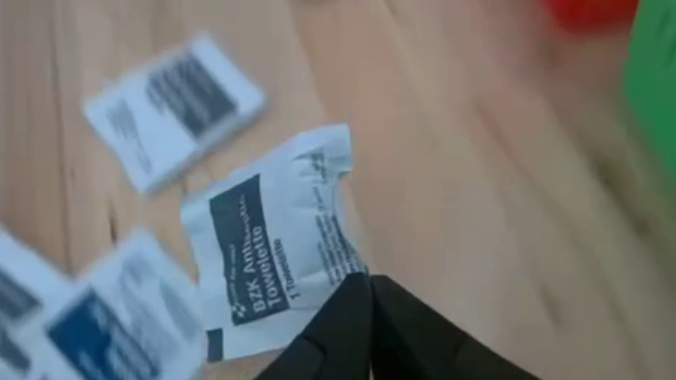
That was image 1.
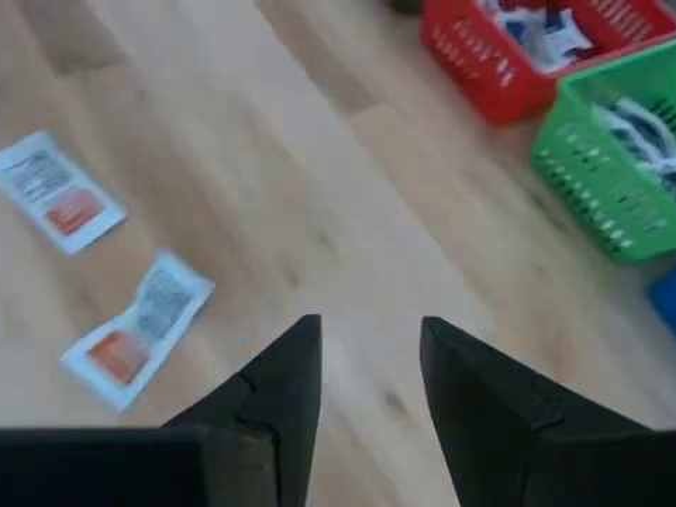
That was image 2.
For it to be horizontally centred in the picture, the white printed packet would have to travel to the right.
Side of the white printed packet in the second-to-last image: left.
